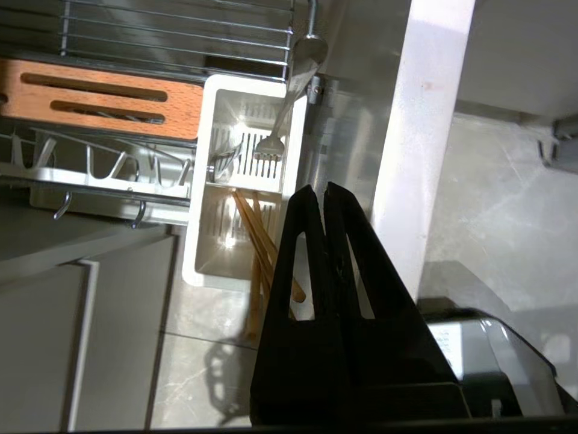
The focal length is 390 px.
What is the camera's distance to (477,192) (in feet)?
2.875

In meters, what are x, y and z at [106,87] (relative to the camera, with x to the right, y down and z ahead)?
(-0.152, -0.107, 0.325)

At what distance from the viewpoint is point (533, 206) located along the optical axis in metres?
0.880

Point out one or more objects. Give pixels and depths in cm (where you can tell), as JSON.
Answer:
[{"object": "chopsticks", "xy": [260, 253]}, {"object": "slotted wood strip", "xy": [84, 102], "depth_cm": 32.3}, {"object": "white cutlery holder", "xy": [205, 180]}, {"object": "spoon", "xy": [290, 90]}]

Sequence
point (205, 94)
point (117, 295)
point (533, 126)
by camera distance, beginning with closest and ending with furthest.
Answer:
point (205, 94) < point (117, 295) < point (533, 126)

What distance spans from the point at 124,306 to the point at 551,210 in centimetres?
90.5

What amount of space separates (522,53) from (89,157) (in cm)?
57.2

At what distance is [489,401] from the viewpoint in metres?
0.643

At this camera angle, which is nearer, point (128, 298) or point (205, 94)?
point (205, 94)

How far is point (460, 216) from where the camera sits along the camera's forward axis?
34.57 inches

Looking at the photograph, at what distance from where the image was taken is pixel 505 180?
0.876 meters

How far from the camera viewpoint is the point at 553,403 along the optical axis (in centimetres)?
64.7

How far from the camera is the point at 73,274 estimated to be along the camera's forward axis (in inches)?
17.37

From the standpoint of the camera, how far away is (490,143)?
2.860 feet

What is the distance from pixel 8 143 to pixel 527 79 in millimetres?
715

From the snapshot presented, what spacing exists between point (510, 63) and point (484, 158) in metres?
0.327

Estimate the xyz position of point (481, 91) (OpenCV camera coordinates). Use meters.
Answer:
(0.346, -0.226, 0.706)

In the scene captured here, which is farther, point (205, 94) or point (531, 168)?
point (531, 168)
